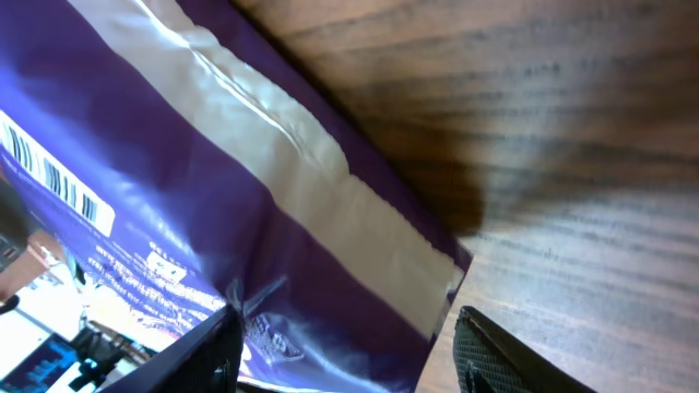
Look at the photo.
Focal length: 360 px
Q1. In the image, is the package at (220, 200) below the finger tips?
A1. no

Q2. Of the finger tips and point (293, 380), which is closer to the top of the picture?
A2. the finger tips

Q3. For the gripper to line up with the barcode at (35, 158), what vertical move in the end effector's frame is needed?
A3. up by 4.3 cm

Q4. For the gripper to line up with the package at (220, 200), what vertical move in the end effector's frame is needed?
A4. up by 3.5 cm

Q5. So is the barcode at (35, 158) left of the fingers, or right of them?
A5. left

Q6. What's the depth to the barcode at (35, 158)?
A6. 8.7 cm

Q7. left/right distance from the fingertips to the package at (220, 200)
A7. left by 3.0 cm

